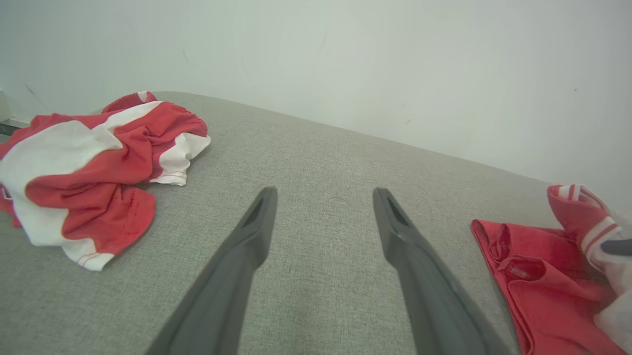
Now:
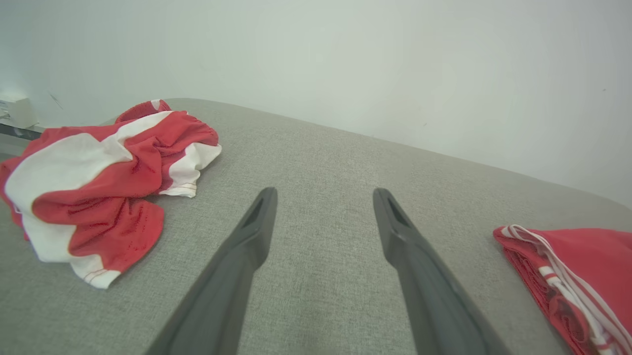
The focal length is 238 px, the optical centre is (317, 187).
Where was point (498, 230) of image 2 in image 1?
[475, 220]
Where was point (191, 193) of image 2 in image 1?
[182, 181]
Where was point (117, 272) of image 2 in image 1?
[111, 255]
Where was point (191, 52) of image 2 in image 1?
[177, 45]
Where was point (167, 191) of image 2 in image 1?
[157, 179]
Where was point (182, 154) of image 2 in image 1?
[172, 143]
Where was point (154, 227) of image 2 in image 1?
[146, 213]
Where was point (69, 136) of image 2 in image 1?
[61, 122]
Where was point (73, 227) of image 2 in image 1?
[66, 210]
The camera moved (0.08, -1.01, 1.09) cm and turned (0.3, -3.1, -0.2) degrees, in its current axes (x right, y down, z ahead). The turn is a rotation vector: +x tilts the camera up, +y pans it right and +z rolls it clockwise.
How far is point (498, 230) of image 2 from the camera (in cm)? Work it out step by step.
Match in image 1: (475, 220)
Lens distortion: small
Without the rotation = (475, 220) rotated by (-0.3, 3.1, 0.2) degrees = (494, 223)
Parallax in y = 223 − 230 = -7 px, too small to triangulate
Depth ≈ 24.7 cm
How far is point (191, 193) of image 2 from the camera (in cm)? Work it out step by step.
Match in image 1: (182, 181)
Lens distortion: small
Without the rotation = (182, 181) rotated by (-0.3, 3.1, 0.2) degrees = (199, 182)
Parallax in y = 182 − 193 = -11 px
Pixels from centre = 182 − 187 = -5 px
Depth = (focal length × move down − pixels from centre × move ahead) / parallax = (238 × (-1.01) − (-5) × 1.09) / (-11) = (-240.38 − (-5.45)) / (-11) = -234.93 / (-11) = 21.4 cm
